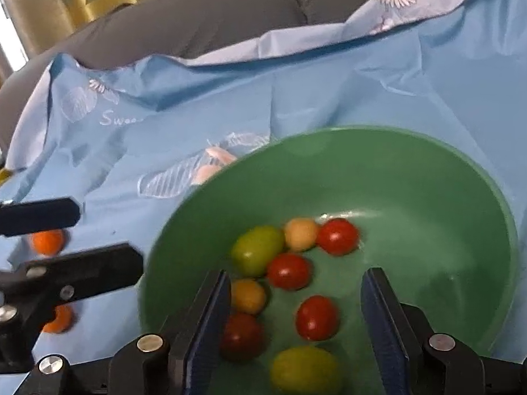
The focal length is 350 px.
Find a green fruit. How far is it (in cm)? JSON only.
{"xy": [257, 250], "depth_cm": 24.9}
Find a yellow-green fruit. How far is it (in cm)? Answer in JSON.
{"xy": [307, 369], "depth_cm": 16.4}
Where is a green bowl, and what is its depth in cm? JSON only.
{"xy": [443, 195], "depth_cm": 21.3}
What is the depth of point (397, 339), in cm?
8.0
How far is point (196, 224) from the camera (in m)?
0.238
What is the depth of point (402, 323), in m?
0.085
